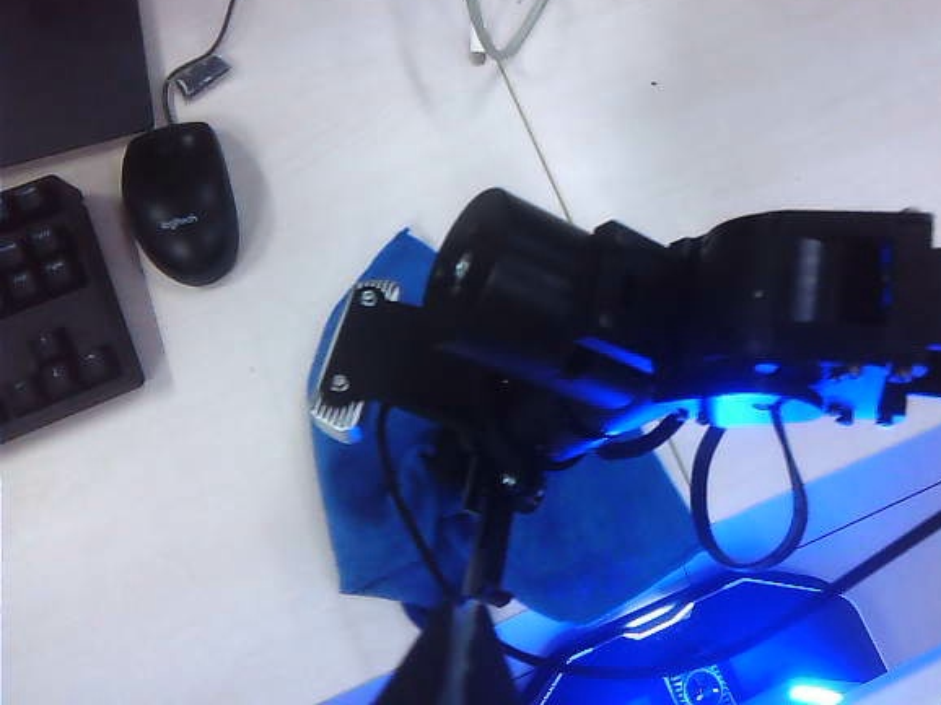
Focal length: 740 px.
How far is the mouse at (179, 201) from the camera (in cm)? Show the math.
True span ~ 10.4 cm
Endpoints: (161, 128), (200, 285)
Span in pixels = sqrt((200 - 161)**2 + (285 - 128)**2) = 162 px
Distance = focal length * true span / span in pixels = 740 * 10.4 / 162 = 47.5 cm
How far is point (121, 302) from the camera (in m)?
0.459
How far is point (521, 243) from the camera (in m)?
0.236
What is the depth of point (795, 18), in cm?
55.9
